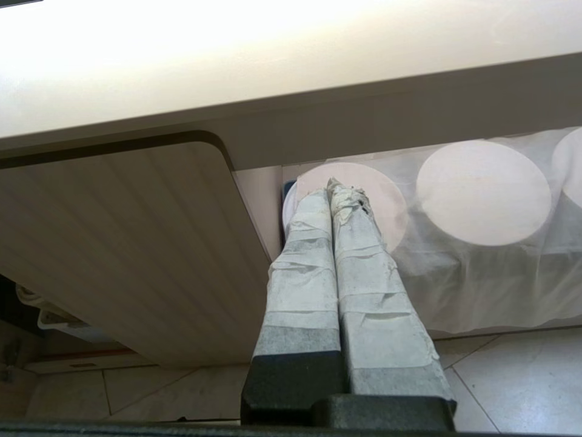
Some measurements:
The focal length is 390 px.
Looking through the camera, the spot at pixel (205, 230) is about 0.532 m away.
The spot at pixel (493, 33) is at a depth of 0.353 m.
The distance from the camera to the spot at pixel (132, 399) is 1.128 m.
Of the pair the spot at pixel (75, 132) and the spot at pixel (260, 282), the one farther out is the spot at pixel (260, 282).
